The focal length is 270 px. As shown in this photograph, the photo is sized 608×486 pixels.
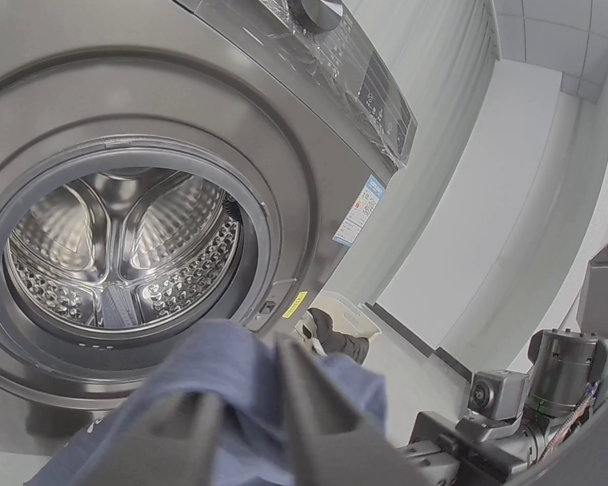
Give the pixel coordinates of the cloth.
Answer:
(224,358)

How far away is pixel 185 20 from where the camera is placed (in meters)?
0.135

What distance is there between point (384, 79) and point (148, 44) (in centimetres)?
29.1

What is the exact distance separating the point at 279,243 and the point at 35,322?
1.106 feet

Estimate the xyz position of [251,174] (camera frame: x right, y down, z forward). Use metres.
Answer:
(-0.053, -0.071, 0.264)

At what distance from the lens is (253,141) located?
244 mm

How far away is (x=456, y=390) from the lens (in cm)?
189.4

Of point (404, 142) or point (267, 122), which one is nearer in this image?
point (267, 122)

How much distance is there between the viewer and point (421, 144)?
166.1cm

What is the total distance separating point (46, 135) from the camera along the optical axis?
123mm

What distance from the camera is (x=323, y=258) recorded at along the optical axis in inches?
16.62

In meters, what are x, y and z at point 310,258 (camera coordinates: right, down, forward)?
(0.010, 0.022, 0.401)

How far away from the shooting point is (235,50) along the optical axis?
0.563 feet

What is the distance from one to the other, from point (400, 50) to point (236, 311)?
1.407m

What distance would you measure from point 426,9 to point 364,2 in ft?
1.923

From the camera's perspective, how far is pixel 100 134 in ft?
0.490

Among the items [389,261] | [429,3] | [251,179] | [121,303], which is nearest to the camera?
[251,179]
